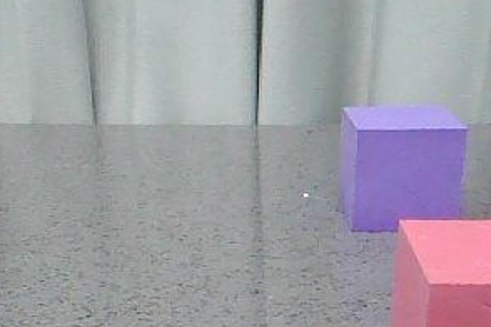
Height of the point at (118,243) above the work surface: 0.0 inches
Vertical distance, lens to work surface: 6.5 inches
